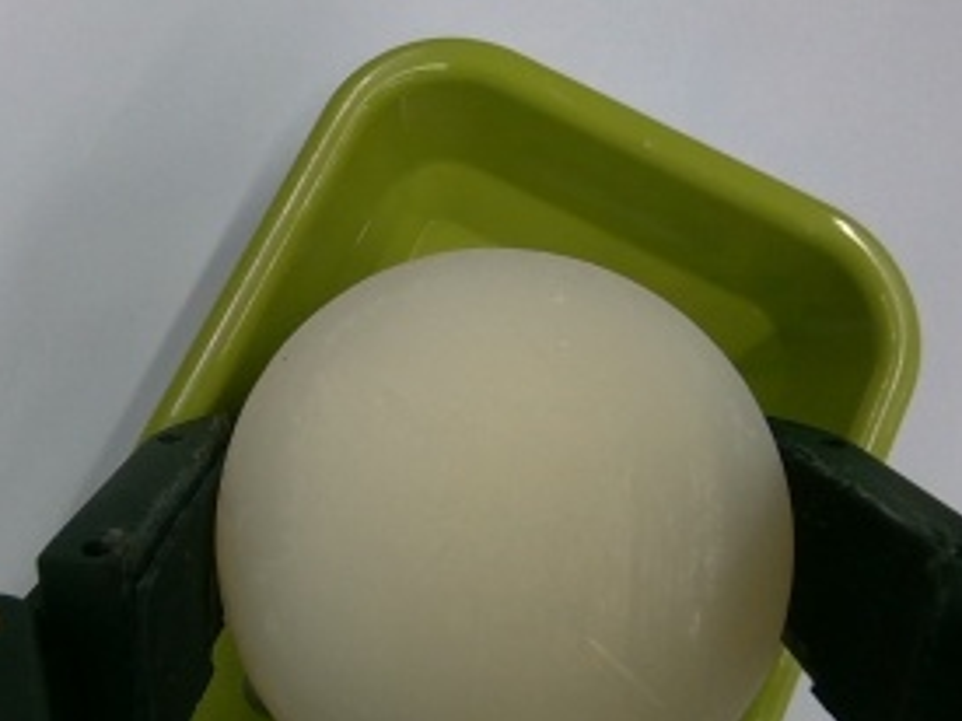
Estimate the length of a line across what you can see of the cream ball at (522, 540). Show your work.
Physical size ≈ 5.9 cm
Edge pixels: (218, 540), (788, 540)
Apparent size = 788 - 218 = 570 px
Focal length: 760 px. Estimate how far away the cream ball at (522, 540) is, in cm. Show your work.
Depth = focal length · physical size / apparent size = 760 · 5.9 / 570 = 7.9 cm
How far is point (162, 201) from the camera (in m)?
0.143
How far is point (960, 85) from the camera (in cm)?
15.9
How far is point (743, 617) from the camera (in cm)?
7.5
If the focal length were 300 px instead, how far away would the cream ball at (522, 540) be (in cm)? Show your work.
Depth = focal length · physical size / apparent size = 300 · 5.9 / 570 = 3.1 cm
